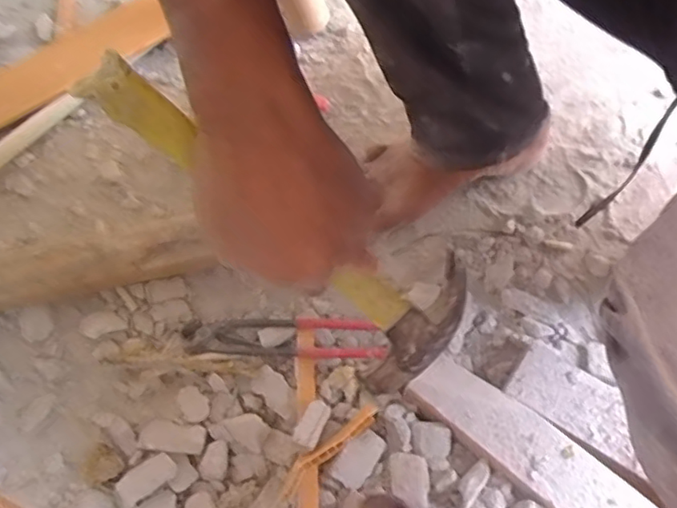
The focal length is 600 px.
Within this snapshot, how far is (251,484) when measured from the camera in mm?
502

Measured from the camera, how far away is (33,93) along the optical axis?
68.0 cm

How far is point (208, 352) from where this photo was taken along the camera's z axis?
55.0 centimetres

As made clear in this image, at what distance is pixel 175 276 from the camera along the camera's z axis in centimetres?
59.4

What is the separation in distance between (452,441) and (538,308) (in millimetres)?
158

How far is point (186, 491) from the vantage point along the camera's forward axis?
0.503m

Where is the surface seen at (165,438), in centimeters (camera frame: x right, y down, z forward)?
(-15.1, 16.1, 51.8)

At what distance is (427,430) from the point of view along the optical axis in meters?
0.495

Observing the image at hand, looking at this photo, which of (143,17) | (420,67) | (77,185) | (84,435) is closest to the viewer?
(420,67)

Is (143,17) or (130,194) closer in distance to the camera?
(130,194)

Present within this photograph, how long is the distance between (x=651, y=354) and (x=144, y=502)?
439mm

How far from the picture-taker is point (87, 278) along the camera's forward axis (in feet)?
1.873

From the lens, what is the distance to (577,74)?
0.696 metres

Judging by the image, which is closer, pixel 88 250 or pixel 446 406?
pixel 446 406

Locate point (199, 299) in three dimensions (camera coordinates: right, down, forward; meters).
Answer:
(-0.138, 0.045, 0.591)

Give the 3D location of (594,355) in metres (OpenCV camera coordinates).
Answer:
(0.232, 0.092, 0.541)

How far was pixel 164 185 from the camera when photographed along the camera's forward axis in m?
0.658

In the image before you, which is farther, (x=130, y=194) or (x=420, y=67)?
(x=130, y=194)

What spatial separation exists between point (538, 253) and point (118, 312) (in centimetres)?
42.4

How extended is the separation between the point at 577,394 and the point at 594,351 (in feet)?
0.193

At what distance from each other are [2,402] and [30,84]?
1.177 feet

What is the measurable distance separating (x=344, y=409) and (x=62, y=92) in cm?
48.6

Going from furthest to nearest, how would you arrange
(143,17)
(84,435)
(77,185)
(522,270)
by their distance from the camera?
(143,17)
(77,185)
(522,270)
(84,435)
